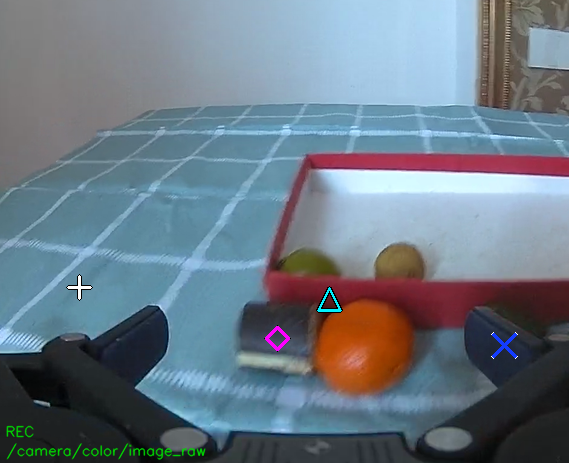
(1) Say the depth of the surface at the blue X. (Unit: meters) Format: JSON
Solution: {"result_m": 0.107}
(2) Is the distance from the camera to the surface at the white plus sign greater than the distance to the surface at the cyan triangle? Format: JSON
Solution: {"result": true}
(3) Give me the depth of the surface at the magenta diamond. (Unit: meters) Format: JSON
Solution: {"result_m": 0.189}
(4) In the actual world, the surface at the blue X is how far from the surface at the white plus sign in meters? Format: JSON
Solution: {"result_m": 0.255}
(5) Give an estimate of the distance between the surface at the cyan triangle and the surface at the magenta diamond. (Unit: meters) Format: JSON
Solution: {"result_m": 0.039}
